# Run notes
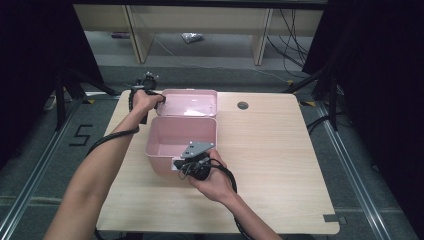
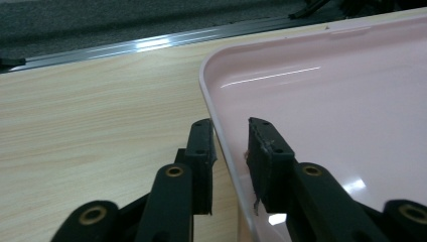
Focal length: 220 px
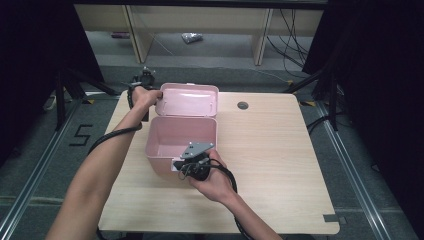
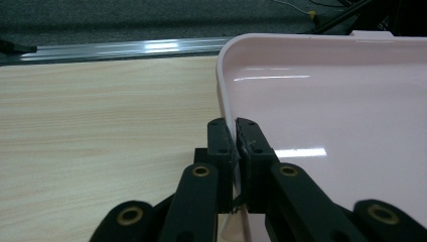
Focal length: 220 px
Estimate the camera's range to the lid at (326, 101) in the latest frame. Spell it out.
nineteen centimetres
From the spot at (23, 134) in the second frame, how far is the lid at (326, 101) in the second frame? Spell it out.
twenty-eight centimetres
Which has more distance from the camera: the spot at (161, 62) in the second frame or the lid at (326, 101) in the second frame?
the spot at (161, 62) in the second frame
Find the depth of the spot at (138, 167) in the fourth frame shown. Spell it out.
twenty-one centimetres
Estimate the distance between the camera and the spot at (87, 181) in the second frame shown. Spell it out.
nineteen centimetres
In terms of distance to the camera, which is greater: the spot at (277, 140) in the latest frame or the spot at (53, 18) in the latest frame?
the spot at (53, 18) in the latest frame
